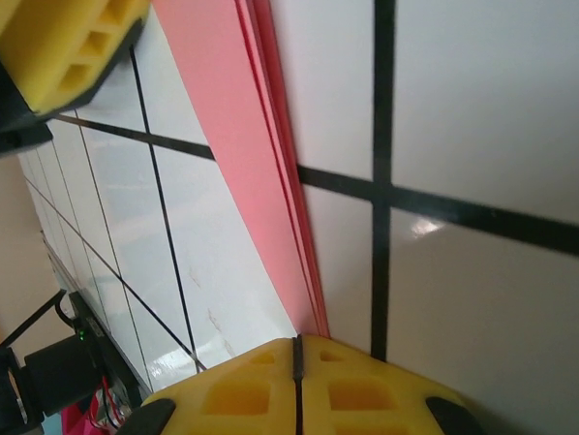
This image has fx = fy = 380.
- Let me know the depth of the surface at column 324, row 264. A rough figure will do.
- around 82 millimeters
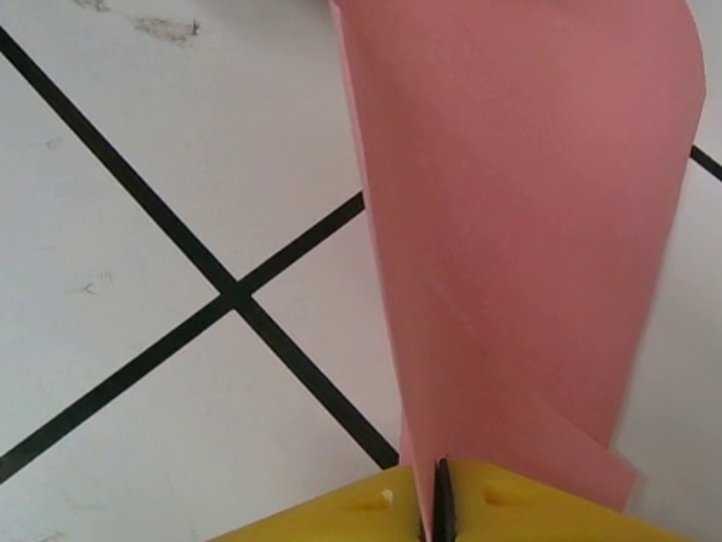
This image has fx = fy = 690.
- Let me know the depth of the surface at column 670, row 514. A rough figure will do.
- around 117 millimeters
